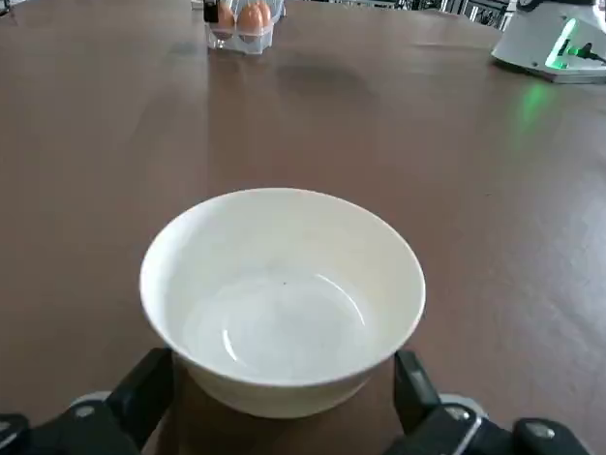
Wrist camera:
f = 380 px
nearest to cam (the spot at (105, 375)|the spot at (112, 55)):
The spot at (105, 375)
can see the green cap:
False
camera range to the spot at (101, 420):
9.2 cm
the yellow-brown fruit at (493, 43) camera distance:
Not in view
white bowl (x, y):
(285, 296)
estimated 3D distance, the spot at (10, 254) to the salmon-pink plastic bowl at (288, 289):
No salmon-pink plastic bowl in this image
